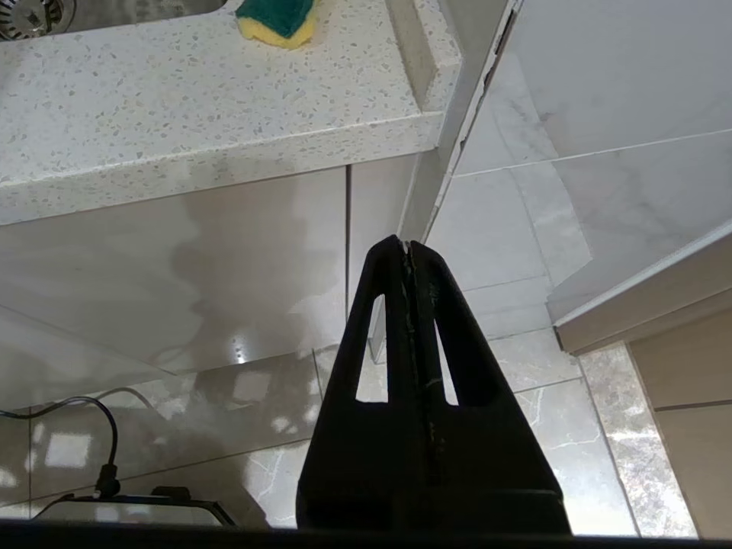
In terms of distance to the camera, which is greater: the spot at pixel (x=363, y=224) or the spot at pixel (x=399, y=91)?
the spot at pixel (x=363, y=224)
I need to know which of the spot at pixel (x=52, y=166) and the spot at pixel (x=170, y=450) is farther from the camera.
the spot at pixel (x=170, y=450)
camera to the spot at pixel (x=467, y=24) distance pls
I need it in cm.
roughly 23.2 cm
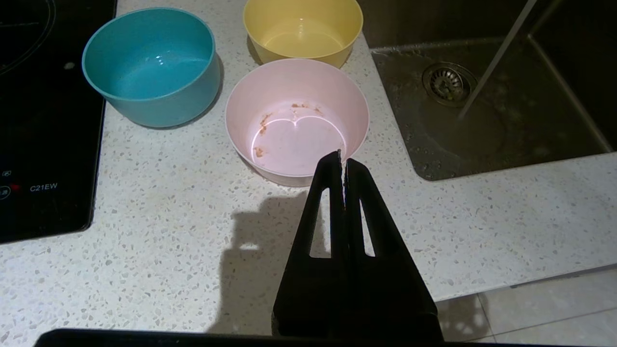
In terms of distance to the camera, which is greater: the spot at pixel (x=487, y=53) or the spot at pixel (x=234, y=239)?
the spot at pixel (x=487, y=53)
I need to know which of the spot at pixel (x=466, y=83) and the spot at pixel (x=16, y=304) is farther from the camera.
the spot at pixel (x=466, y=83)
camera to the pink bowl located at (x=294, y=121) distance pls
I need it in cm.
roughly 31.3 cm
